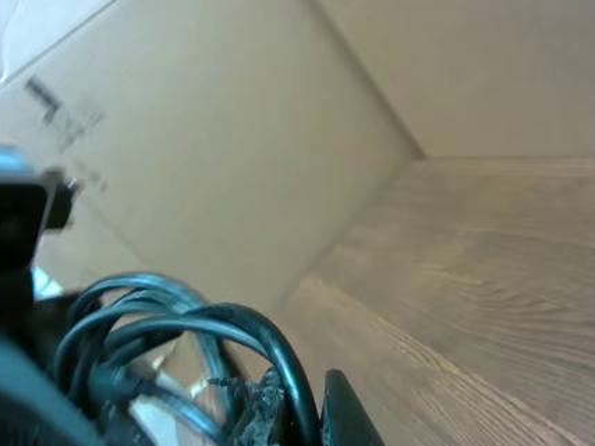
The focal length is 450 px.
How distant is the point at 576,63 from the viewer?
22.20 inches

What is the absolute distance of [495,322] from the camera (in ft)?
1.818

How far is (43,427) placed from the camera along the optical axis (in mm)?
144

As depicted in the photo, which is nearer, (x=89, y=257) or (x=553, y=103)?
(x=553, y=103)

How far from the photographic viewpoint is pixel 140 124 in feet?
3.062

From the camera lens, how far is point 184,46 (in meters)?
0.941

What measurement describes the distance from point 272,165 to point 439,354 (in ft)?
1.906

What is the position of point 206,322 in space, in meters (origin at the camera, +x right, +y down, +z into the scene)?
(-0.023, 0.025, 0.115)

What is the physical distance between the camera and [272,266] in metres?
1.039

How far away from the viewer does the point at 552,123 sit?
66.7cm

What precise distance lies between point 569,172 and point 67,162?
2.932ft

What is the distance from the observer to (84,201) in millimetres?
917

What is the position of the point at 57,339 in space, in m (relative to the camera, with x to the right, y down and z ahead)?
(-0.092, 0.045, 0.177)

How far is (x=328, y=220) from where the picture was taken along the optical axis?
1070 millimetres

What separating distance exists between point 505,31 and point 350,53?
43.3 cm

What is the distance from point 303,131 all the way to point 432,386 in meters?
0.644

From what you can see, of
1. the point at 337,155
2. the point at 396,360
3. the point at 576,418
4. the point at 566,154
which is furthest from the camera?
the point at 337,155

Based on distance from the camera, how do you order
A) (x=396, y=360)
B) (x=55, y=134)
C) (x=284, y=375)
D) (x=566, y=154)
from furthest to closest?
(x=55, y=134), (x=566, y=154), (x=396, y=360), (x=284, y=375)

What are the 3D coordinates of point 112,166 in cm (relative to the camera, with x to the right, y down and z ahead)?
(-37.2, -11.4, 92.7)

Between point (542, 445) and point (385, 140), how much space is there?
2.574ft

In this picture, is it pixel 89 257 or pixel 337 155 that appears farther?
pixel 337 155

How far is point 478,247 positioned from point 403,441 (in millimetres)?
312
